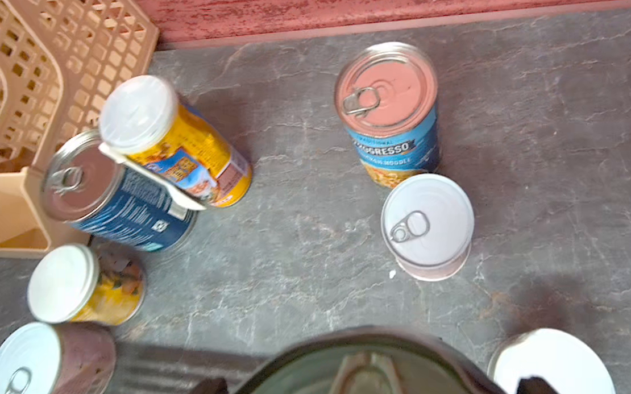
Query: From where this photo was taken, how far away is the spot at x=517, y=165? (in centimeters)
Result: The camera is 35.3 cm from the spot at x=517, y=165.
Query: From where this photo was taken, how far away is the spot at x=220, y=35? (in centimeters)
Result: The camera is 58.0 cm from the spot at x=220, y=35.
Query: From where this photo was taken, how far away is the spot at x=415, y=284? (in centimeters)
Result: The camera is 35.0 cm from the spot at x=415, y=284.
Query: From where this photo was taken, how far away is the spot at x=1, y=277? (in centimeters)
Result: The camera is 52.0 cm from the spot at x=1, y=277.
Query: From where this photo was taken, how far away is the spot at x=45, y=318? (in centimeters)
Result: The camera is 38.4 cm from the spot at x=45, y=318.
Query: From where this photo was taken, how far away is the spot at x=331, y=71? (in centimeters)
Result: The camera is 46.9 cm from the spot at x=331, y=71.
